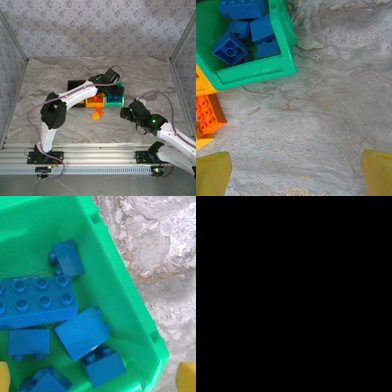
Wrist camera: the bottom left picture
the spot at x=88, y=220 depth	0.14 m
the green container at x=118, y=276 distance to camera	0.14 m
foreground pick, the spot at x=5, y=265 vs the spot at x=115, y=259	the spot at x=115, y=259
